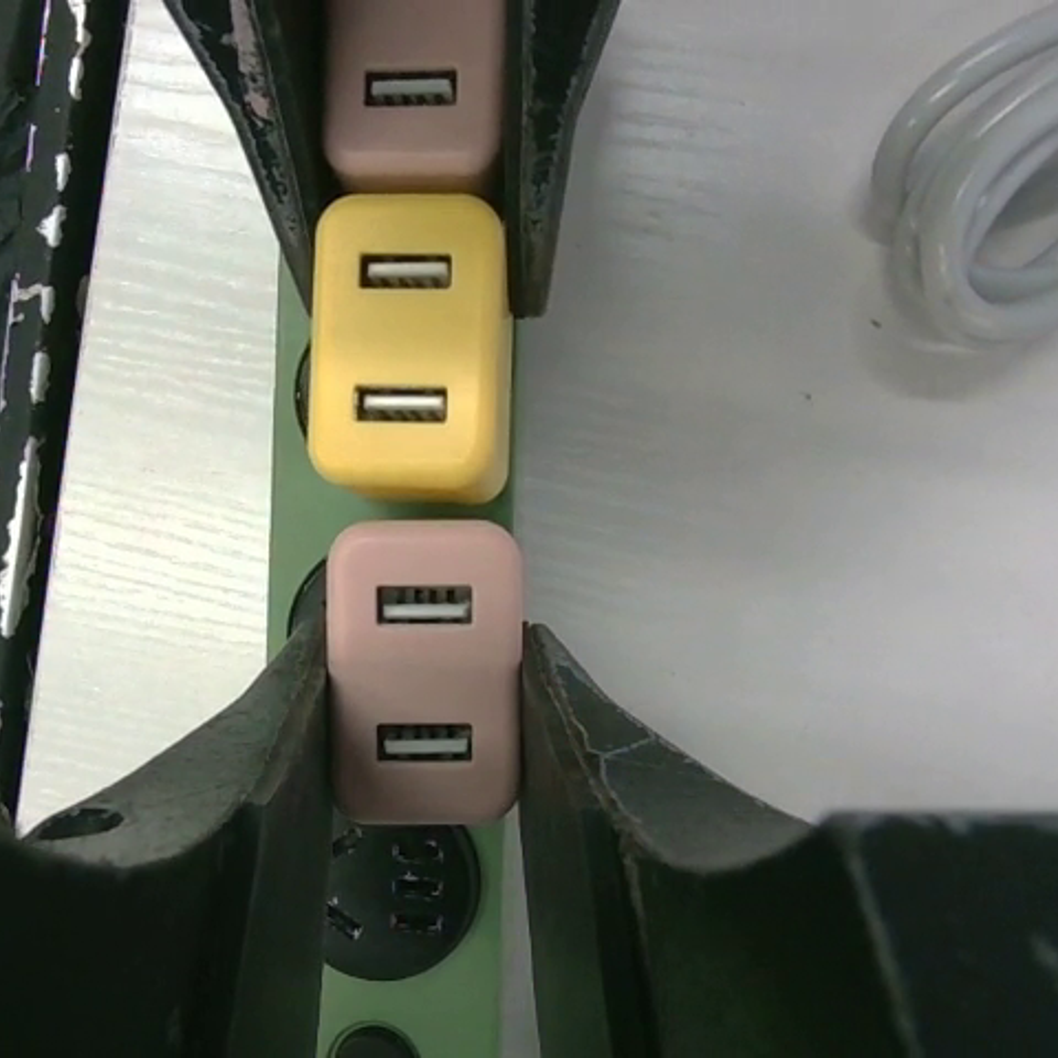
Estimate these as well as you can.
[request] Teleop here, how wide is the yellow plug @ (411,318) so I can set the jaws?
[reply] 2.7 cm
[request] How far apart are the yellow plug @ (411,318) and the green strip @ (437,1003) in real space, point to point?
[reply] 13.3 cm
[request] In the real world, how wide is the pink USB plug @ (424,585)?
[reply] 2.4 cm
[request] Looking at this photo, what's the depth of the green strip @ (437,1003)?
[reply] 18.5 cm
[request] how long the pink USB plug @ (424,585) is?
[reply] 3.9 cm
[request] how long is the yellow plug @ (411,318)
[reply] 4.1 cm
